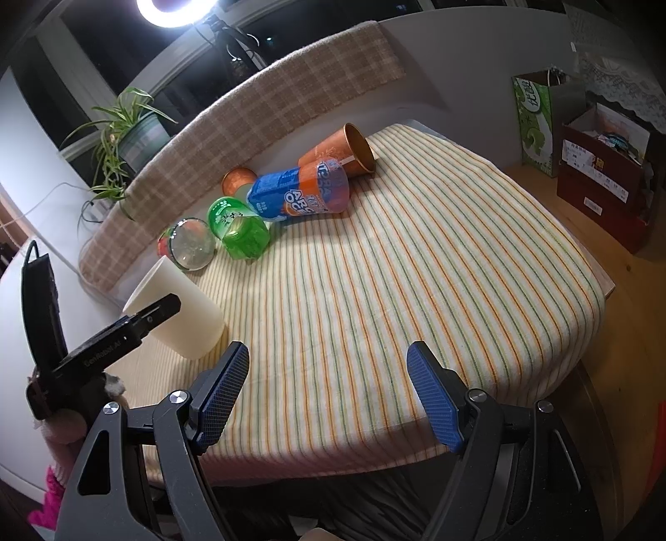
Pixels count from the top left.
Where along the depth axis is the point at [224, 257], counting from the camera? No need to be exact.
15 in or so.
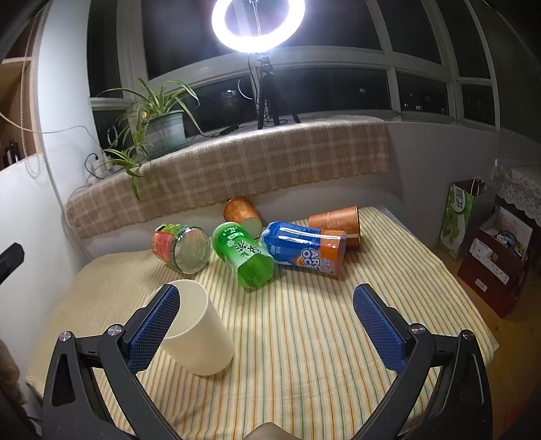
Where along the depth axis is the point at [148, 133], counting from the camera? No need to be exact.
18 in or so.
